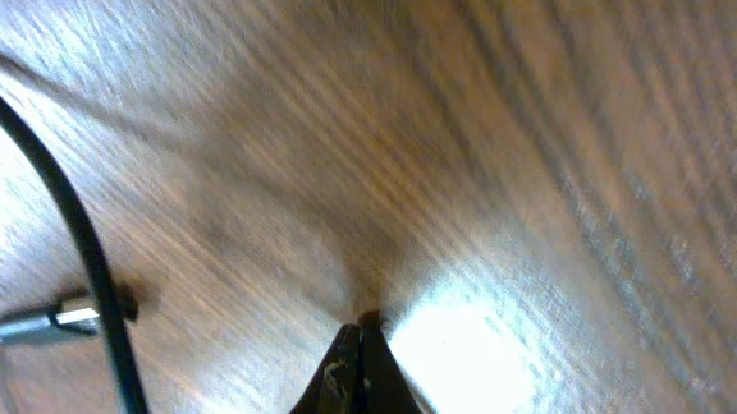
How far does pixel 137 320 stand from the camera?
0.358 feet

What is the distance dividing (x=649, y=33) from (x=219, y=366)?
0.119m

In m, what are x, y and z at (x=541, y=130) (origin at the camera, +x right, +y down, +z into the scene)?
(0.030, -0.013, 0.071)

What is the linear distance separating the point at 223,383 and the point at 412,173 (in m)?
0.082

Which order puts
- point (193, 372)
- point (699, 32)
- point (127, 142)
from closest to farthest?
point (699, 32)
point (127, 142)
point (193, 372)

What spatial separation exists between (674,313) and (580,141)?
44 millimetres

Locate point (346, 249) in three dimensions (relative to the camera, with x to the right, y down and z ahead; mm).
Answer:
(-5, 9, 89)

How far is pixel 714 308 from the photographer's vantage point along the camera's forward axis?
0.082 metres

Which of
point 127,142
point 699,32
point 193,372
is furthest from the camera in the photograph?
point 193,372

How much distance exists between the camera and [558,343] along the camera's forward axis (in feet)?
0.299

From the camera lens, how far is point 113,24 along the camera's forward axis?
0.074m

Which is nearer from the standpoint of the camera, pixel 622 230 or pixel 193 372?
pixel 622 230

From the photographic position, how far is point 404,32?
0.221ft

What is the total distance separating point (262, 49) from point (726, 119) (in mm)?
78

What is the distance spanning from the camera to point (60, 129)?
0.282 feet

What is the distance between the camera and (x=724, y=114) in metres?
0.066

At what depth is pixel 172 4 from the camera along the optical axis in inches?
2.80

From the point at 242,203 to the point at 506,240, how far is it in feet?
0.179

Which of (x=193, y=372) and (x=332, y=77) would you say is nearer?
(x=332, y=77)

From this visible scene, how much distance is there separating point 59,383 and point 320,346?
8.9cm

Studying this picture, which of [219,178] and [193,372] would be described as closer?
[219,178]

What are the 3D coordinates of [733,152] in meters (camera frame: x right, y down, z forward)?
(0.061, -0.009, 0.068)

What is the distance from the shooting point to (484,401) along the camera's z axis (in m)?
0.103
